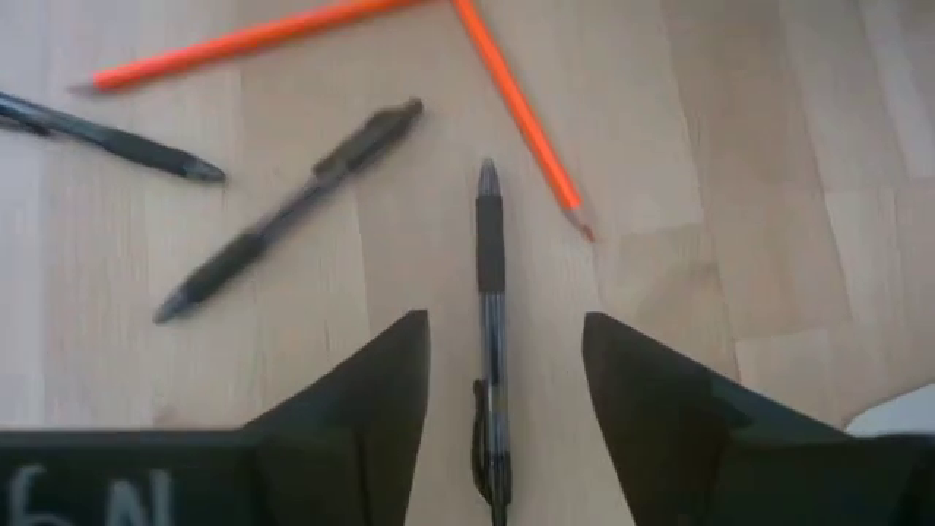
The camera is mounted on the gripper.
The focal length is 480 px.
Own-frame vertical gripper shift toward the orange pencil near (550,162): up
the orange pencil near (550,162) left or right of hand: right
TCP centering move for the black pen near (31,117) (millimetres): 207 to the left, 41 up
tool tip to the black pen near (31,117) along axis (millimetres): 125
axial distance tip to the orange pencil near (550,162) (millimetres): 99
